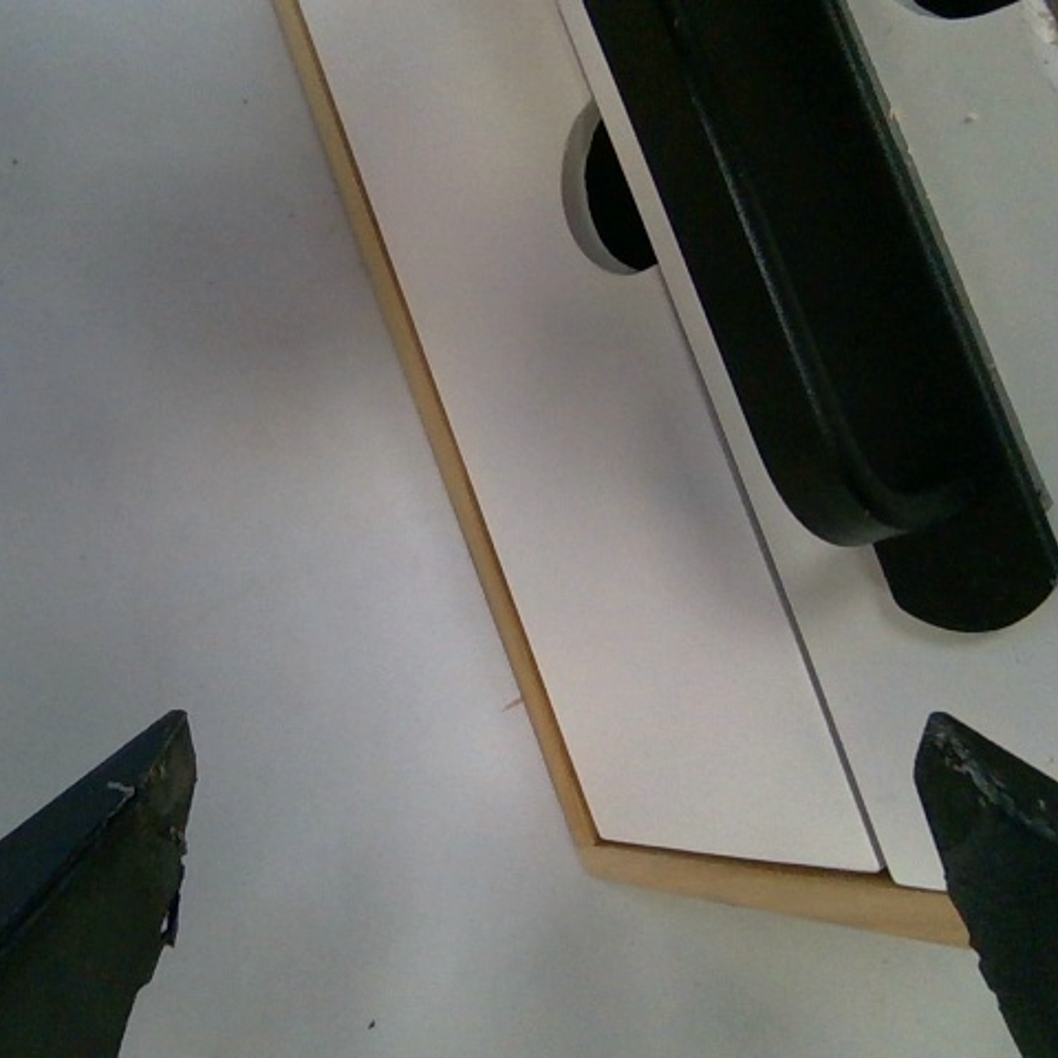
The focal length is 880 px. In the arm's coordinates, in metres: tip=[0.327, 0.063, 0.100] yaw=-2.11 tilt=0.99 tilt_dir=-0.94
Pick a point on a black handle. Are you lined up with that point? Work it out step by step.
Black handle: at (843, 320)
Where the gripper would land, going straight down: (179, 802)
Error right in the image: about 0.054 m
Error up in the image: about 0.070 m
Image right, in the arm's axes = (cos(yaw), sin(yaw)) = (cos(-2.11), sin(-2.11)) = (-0.513, -0.858)
Image up, in the arm's axes = (-sin(yaw), cos(yaw)) = (0.858, -0.513)
Move = error right * image right + error up * image up = 0.054 * (-0.513, -0.858) + 0.070 * (0.858, -0.513) = (0.032, -0.082) m
Target = tip + move = (0.327, 0.063) + (0.032, -0.082) = (0.359, -0.019) m
Distance to move = sqrt(0.032^2 + (-0.082)^2) = 0.088 m
Lined up (within 0.02 m)? 0.088 >= 0.02, so no
